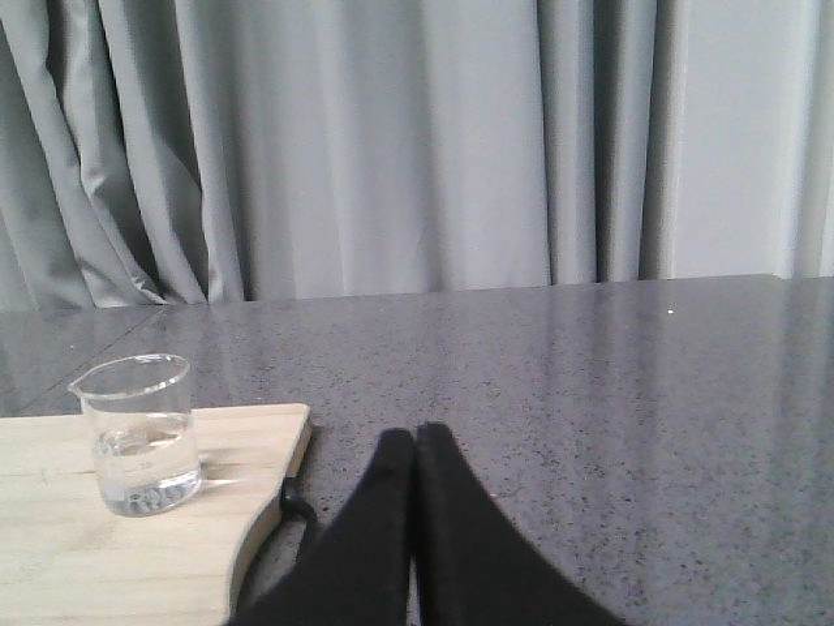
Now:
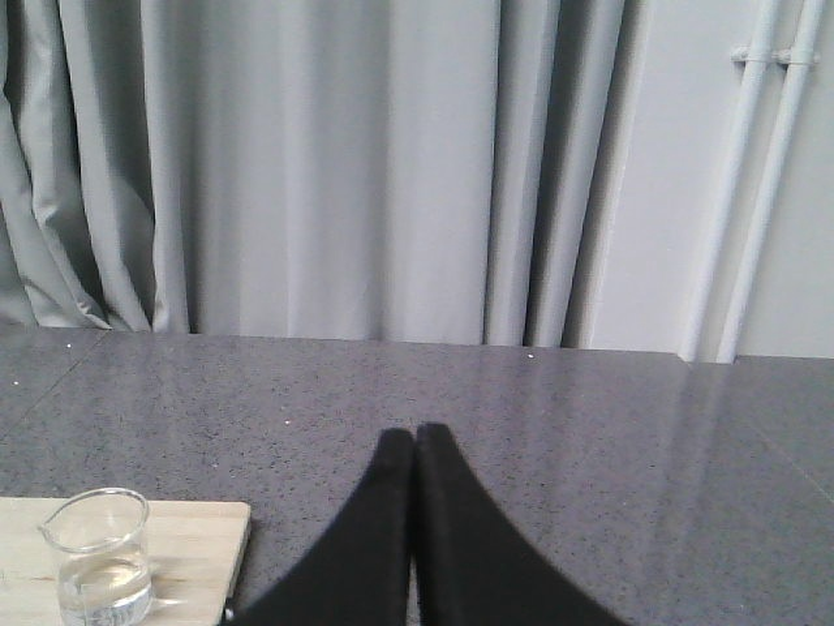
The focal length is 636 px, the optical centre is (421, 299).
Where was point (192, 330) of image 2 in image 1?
[247, 296]
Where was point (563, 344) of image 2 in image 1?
[641, 277]
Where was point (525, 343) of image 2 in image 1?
[599, 279]
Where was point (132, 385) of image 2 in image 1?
[187, 340]
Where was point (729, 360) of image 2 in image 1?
[832, 273]
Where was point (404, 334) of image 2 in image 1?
[466, 281]
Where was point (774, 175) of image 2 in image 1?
out of view
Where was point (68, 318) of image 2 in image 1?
[125, 298]
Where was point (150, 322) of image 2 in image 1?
[205, 293]
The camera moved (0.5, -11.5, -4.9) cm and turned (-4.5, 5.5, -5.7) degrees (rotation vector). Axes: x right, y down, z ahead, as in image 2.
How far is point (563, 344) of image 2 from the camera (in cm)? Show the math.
In image 1: (641, 277)
Lens distortion: small
With the camera's turn undone = (641, 277) rotated by (4.5, -5.5, 5.7) degrees = (579, 247)
Shift in y = 247 − 344 = -97 px
Pixels from centre = 247 − 299 = -52 px
Depth = (focal length × move down − pixels from centre × move ahead) / shift = (636 × (-11.5) − (-52) × (-4.9)) / (-97) = (-7314 − 254.8) / (-97) = -7568.8 / (-97) = 78.0 cm
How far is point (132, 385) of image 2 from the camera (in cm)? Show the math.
In image 1: (187, 340)
Lens distortion: small
With the camera's turn undone = (187, 340) rotated by (4.5, -5.5, 5.7) degrees = (115, 263)
Shift in y = 263 − 385 = -122 px
Pixels from centre = 263 − 299 = -36 px
Depth = (focal length × move down − pixels from centre × move ahead) / shift = (636 × (-11.5) − (-36) × (-4.9)) / (-122) = (-7314 − 176.4) / (-122) = -7490.4 / (-122) = 61.4 cm
